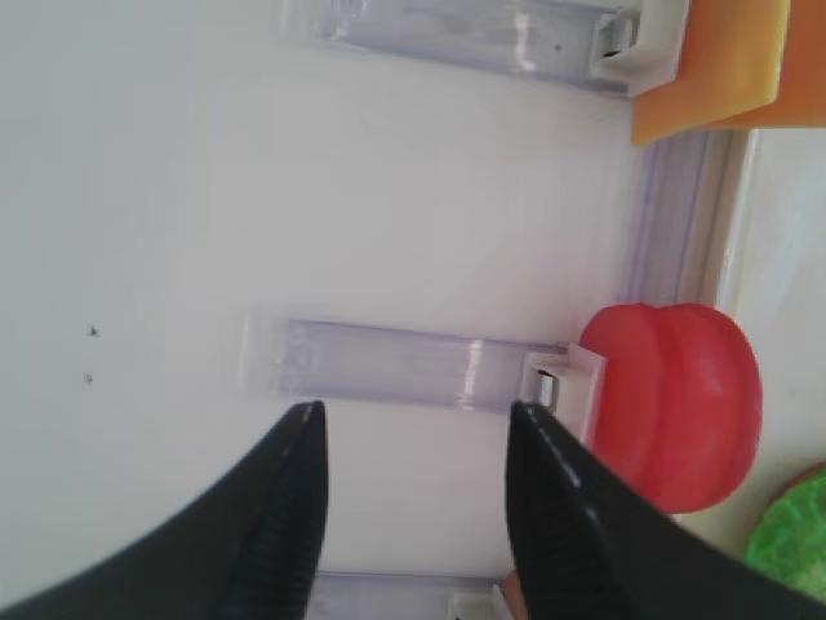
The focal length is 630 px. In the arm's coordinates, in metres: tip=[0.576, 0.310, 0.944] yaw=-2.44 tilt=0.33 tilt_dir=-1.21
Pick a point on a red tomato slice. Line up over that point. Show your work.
Red tomato slice: pixel (624, 332)
Where the gripper would land: (372, 320)
Error right in the image ≈ 0.094 m
Error up in the image ≈ 0.000 m
Image right, in the arm's axes = (cos(yaw), sin(yaw)) = (cos(-2.44), sin(-2.44)) = (-0.764, -0.645)
Image up, in the arm's axes = (-sin(yaw), cos(yaw)) = (0.645, -0.764)
Move = error right · image right + error up · image up = 0.094 · (-0.764, -0.645) + 0.000 · (0.645, -0.764) = (-0.072, -0.061) m
Goal = tip + move = (0.576, 0.310) + (-0.072, -0.061) = (0.504, 0.249) m
Length of the move = √((-0.072)² + (-0.061)²) = 0.094 m
Already lined up (within 0.02 m)? 0.094 ≥ 0.02, so no
